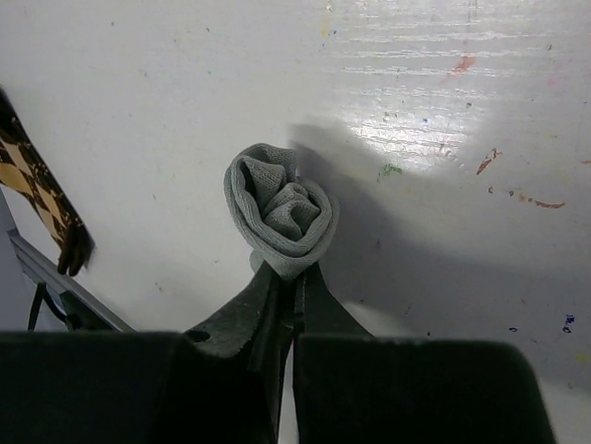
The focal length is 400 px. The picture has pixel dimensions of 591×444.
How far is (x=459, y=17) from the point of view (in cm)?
9.9

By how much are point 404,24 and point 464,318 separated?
0.314 feet

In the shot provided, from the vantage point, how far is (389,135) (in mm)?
126

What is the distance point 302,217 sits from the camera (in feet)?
0.436

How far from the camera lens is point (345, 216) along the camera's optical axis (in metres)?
0.152

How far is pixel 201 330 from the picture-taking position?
0.079m

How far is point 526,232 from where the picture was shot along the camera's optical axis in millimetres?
109

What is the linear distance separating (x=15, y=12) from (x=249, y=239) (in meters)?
0.290

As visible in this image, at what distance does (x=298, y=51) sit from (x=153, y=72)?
0.098 m

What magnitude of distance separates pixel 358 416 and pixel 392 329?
135 mm

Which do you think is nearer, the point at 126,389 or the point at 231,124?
the point at 126,389

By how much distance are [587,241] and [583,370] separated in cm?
4.1

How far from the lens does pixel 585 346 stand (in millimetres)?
110

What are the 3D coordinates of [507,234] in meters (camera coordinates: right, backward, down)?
(0.061, -0.113, 0.004)

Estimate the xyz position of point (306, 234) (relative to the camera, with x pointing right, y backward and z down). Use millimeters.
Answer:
(3, -129, 4)

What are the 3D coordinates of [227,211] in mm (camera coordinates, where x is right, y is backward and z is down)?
(-35, -203, -5)

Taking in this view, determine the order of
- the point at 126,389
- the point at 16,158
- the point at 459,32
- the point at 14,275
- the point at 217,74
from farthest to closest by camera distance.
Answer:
the point at 14,275
the point at 16,158
the point at 217,74
the point at 459,32
the point at 126,389

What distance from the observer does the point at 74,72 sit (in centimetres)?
25.9

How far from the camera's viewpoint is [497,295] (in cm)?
12.2

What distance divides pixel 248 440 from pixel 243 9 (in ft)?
0.461

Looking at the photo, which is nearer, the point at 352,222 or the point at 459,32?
the point at 459,32

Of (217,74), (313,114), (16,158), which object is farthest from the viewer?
(16,158)

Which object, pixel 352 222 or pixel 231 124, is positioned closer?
pixel 352 222
